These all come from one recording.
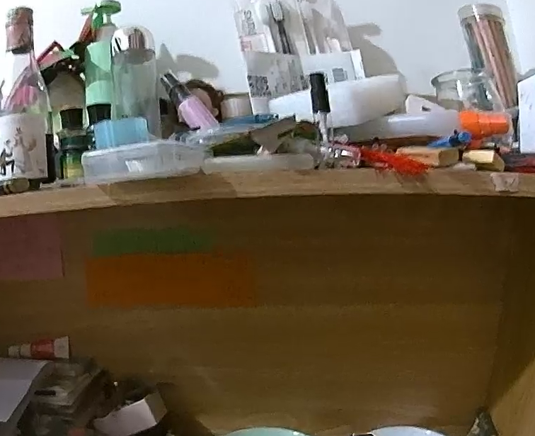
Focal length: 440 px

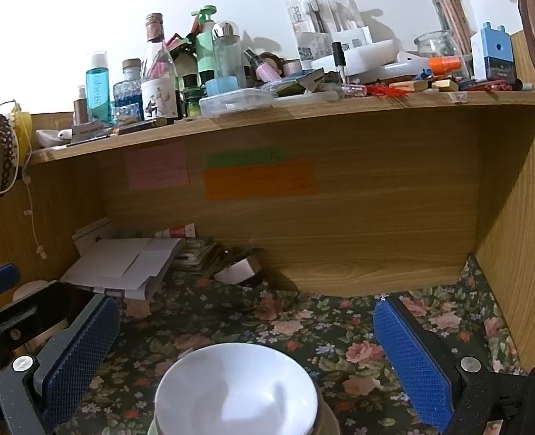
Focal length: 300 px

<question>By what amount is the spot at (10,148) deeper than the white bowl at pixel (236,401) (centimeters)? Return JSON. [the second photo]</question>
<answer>{"estimate_cm": 5.9}</answer>
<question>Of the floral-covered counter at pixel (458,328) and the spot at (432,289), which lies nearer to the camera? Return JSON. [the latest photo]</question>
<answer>{"estimate": "floral-covered counter at pixel (458,328)"}</answer>
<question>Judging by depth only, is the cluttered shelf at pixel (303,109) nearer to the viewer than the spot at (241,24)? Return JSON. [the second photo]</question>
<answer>{"estimate": true}</answer>
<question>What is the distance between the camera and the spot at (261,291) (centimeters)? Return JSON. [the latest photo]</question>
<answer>{"estimate_cm": 51.8}</answer>
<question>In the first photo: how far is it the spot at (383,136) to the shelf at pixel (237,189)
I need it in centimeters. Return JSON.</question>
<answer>{"estimate_cm": 12.9}</answer>
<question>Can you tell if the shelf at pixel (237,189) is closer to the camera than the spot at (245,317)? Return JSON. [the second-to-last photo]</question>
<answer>{"estimate": true}</answer>
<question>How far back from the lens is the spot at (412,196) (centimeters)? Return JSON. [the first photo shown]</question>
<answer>{"estimate_cm": 48.1}</answer>
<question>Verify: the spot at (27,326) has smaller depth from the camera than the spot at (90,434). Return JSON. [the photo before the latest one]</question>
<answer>{"estimate": false}</answer>
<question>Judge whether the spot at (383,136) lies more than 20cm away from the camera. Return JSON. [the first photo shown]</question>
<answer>{"estimate": true}</answer>
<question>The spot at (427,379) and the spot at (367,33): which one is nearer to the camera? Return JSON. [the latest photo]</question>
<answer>{"estimate": "spot at (427,379)"}</answer>
